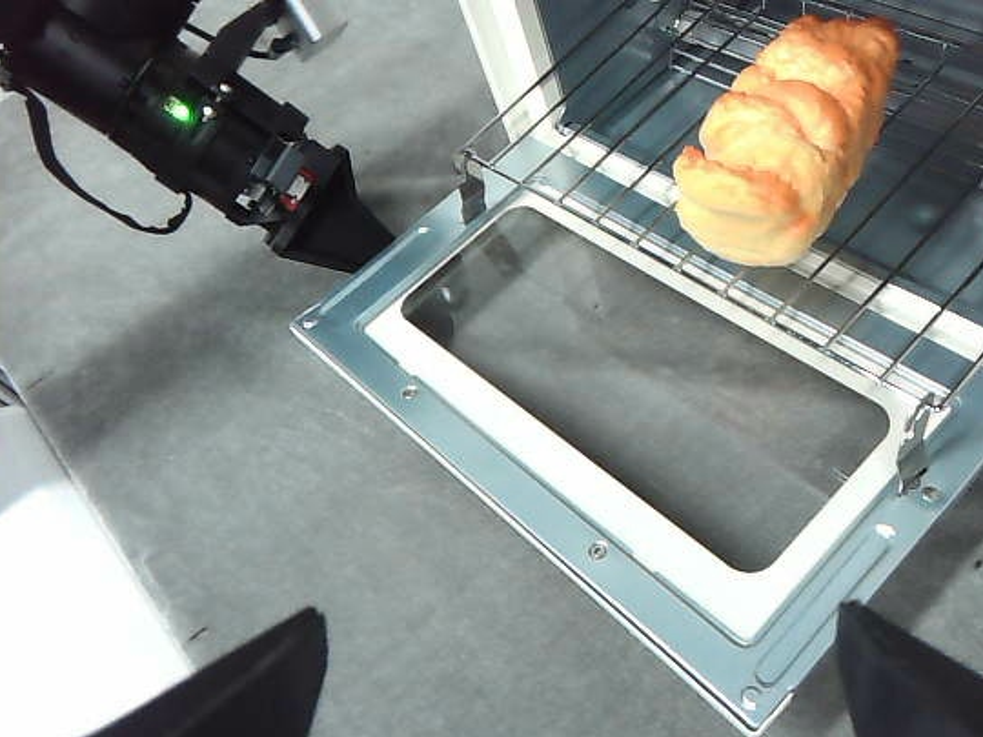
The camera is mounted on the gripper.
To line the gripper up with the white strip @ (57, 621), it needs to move 25 cm left.
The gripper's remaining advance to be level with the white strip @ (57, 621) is 23 cm.
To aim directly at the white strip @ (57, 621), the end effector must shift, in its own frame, down.
